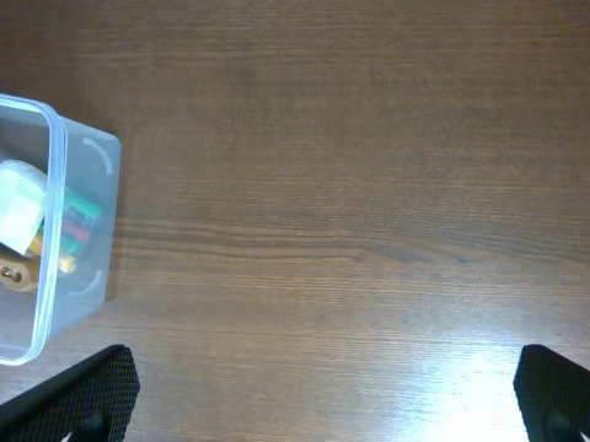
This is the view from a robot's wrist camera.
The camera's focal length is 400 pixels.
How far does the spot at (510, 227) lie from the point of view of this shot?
approx. 0.337 m
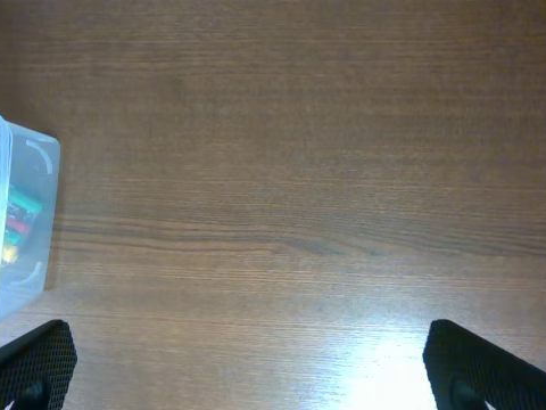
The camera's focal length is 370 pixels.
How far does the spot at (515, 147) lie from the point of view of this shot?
approx. 0.363 m
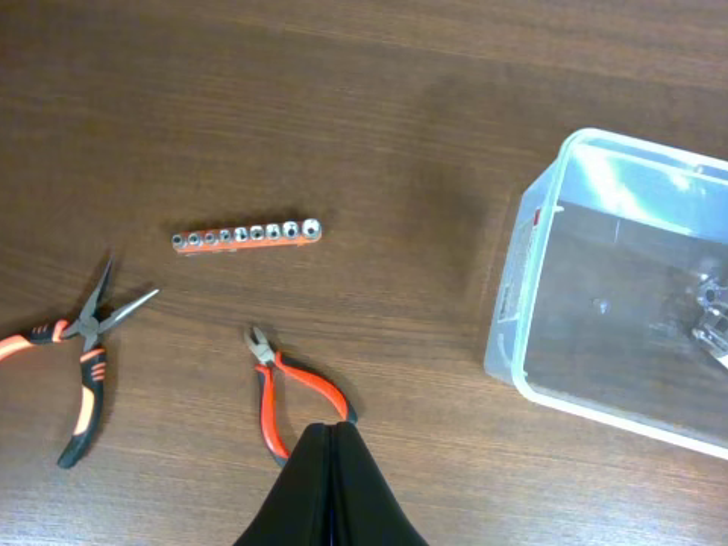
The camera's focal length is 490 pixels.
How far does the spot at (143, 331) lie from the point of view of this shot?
approx. 0.390 m
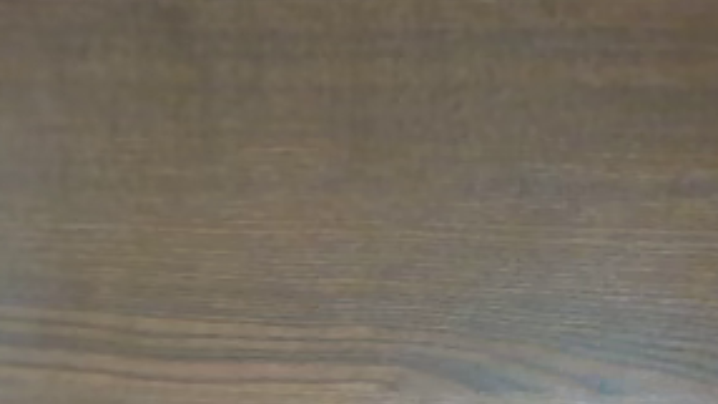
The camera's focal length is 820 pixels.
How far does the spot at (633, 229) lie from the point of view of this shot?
approx. 0.362 m
